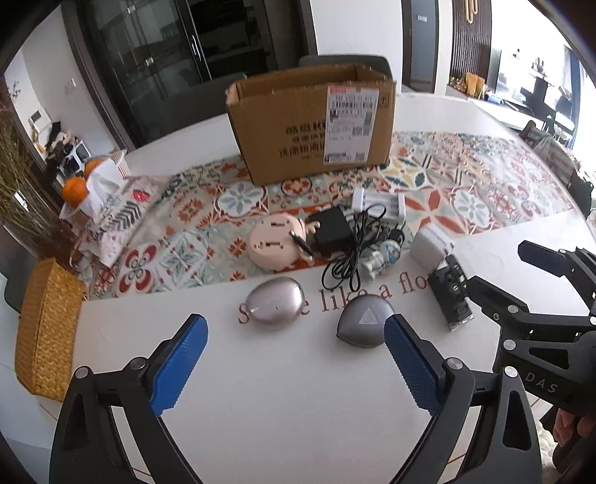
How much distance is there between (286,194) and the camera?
0.347m

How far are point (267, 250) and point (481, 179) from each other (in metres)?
0.421

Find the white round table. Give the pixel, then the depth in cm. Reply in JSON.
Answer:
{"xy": [278, 402], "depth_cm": 19.4}

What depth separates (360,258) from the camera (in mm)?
257

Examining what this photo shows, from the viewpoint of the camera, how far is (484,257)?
238 mm

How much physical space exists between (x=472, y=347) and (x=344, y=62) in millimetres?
948

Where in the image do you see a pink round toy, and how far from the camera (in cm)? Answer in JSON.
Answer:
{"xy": [273, 241], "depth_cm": 25.7}

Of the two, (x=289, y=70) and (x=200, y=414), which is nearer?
(x=200, y=414)

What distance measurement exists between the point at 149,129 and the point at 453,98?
6.376ft

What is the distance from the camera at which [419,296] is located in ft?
0.755

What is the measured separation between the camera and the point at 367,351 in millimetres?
210

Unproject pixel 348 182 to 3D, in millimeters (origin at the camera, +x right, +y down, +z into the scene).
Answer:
(84, -112, 344)

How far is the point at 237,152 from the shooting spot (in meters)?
0.448

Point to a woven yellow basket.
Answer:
[47,327]

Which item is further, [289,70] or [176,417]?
[289,70]

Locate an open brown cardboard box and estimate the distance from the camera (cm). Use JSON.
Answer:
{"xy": [313, 122], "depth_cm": 28.0}

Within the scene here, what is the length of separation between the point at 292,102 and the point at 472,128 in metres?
0.558

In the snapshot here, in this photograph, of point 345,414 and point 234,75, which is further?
point 234,75

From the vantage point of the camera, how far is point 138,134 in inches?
51.98

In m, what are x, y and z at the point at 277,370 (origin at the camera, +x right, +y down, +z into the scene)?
(-0.019, 0.120, 0.213)

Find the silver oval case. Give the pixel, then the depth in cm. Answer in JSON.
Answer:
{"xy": [275, 302], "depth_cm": 22.4}

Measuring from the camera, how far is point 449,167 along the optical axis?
341 millimetres

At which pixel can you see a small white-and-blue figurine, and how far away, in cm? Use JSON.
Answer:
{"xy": [379, 258], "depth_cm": 24.0}
